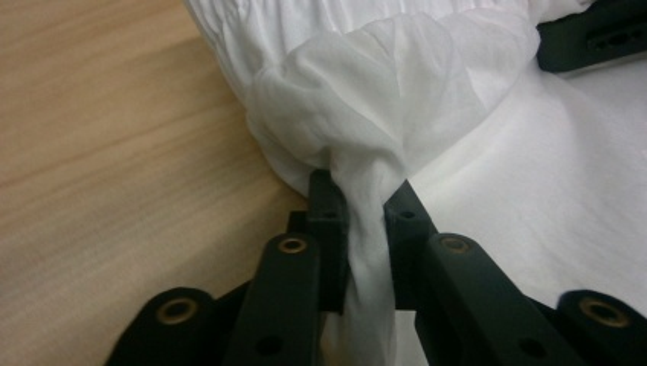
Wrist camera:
What's the z-distance of the point at (333, 249) from the camera? Tell me briefly. Answer: 0.086 m from the camera.
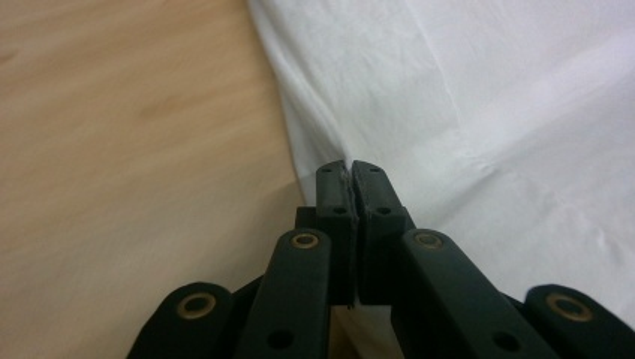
What's the z-distance of the point at (131, 21) from the camera? Tell me briefly. Answer: 0.147 m from the camera.
